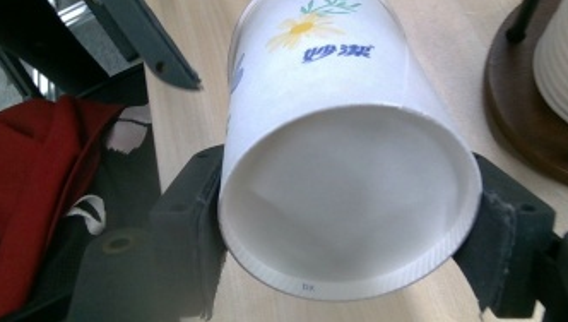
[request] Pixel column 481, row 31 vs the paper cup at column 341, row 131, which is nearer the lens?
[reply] the paper cup at column 341, row 131
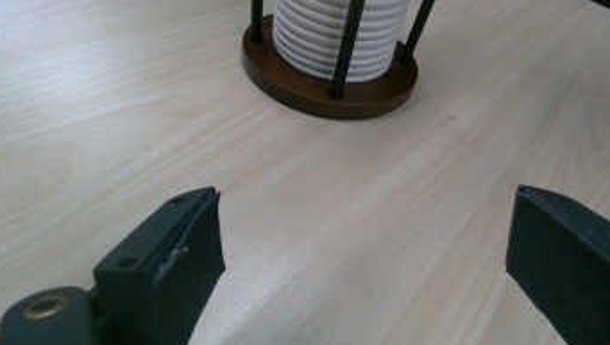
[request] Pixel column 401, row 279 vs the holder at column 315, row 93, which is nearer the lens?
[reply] pixel column 401, row 279
